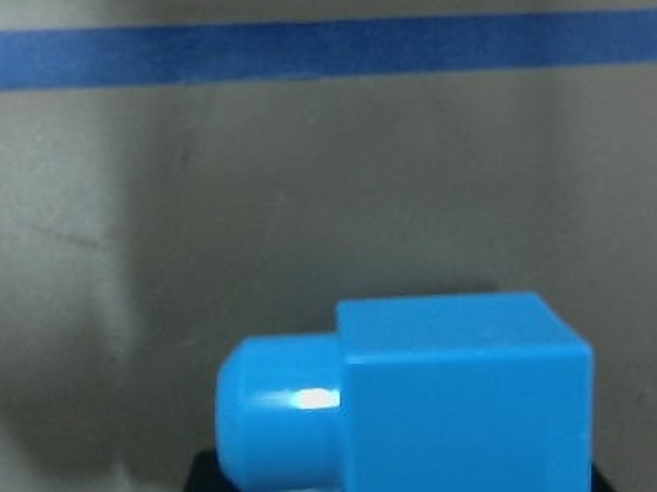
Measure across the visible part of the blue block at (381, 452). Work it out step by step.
Real size ≈ 5.8 cm
Edge pixels: (221, 452), (590, 452)
Apparent size = 590 - 221 = 369 px
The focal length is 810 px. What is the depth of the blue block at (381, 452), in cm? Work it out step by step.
Depth = focal length * real size / apparent size = 810 * 5.8 / 369 = 12.7 cm
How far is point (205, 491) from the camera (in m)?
0.134
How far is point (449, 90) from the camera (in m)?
0.148
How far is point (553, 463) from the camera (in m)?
0.124
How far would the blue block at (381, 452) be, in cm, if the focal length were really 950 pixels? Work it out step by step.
Depth = focal length * real size / apparent size = 950 * 5.8 / 369 = 14.9 cm
